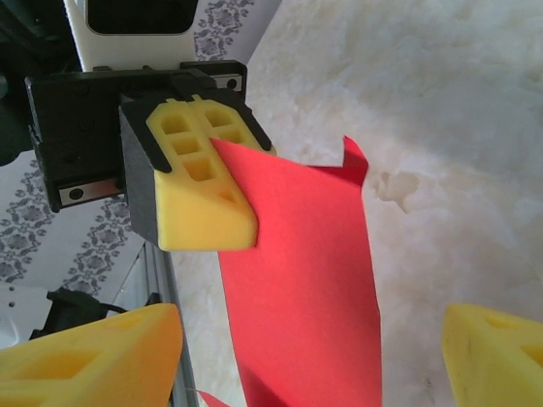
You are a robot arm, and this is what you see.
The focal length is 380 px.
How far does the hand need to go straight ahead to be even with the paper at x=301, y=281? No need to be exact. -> About 2 cm along the axis.
